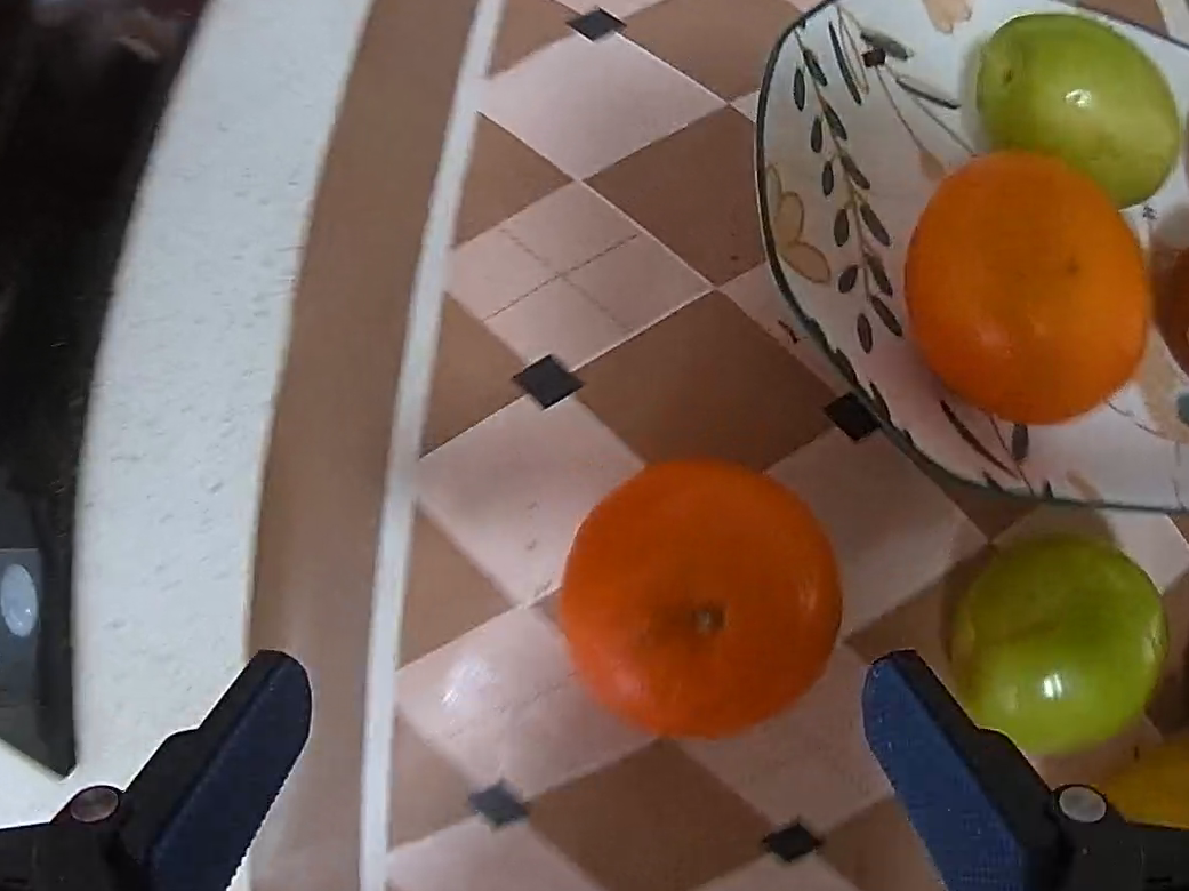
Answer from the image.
If the glossy round orange at (701,603) and the green apple at (1063,624) traded places in a tray, with the glossy round orange at (701,603) moving to where the green apple at (1063,624) is, which way in the image would the glossy round orange at (701,603) move, right or left?
right
With pixel x growing to the right, is the x of the green apple at (1063,624) minus the x of the glossy round orange at (701,603) negative or positive?
positive
